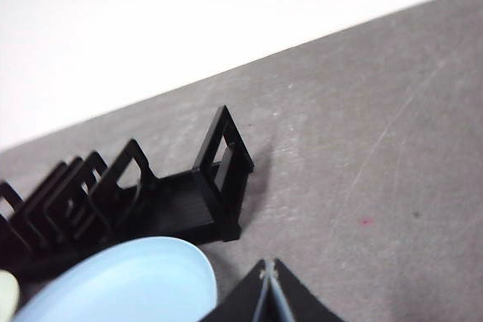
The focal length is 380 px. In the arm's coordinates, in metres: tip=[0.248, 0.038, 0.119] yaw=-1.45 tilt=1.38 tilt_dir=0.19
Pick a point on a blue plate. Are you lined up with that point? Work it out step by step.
Blue plate: at (114, 289)
Where the gripper would land if it went straight down: below the image
Error right in the image ≈ -0.191 m
Error up in the image ≈ 0.148 m
Image right, in the arm's axes = (cos(yaw), sin(yaw)) = (cos(-1.45), sin(-1.45)) = (0.121, -0.993)
Image up, in the arm's axes = (-sin(yaw), cos(yaw)) = (0.993, 0.121)
Move = error right × image right + error up × image up = -0.191 × (0.121, -0.993) + 0.148 × (0.993, 0.121) = (0.124, 0.208) m
New position = tip + move = (0.248, 0.038) + (0.124, 0.208) = (0.372, 0.246) m
Distance to move = √(0.124² + 0.208²) = 0.242 m
Lined up (within 0.02 m)? 0.242 ≥ 0.02, so no
